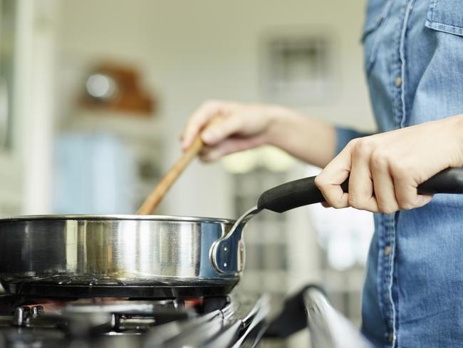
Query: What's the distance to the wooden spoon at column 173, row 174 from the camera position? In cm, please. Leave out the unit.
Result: 123
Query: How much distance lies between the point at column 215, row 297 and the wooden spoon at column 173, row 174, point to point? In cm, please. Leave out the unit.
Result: 23
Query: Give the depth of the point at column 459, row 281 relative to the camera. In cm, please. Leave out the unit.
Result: 104
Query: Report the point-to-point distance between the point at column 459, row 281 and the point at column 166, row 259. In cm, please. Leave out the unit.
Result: 31
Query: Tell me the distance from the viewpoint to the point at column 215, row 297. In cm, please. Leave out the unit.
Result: 105
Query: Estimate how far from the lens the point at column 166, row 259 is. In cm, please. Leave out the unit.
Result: 98
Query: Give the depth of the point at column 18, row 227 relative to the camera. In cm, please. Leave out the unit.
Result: 101
